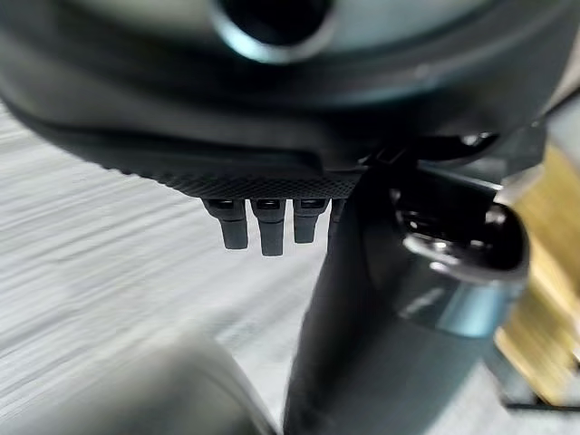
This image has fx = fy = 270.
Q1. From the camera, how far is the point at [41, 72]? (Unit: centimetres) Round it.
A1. 4 cm

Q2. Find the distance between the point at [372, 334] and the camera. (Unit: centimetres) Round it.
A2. 7 cm

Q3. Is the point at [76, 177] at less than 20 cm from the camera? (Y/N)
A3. N

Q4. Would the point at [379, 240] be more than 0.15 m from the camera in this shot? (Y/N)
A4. N

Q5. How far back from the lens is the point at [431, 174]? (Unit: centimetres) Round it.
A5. 6 cm

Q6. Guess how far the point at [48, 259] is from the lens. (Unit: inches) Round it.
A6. 20 in

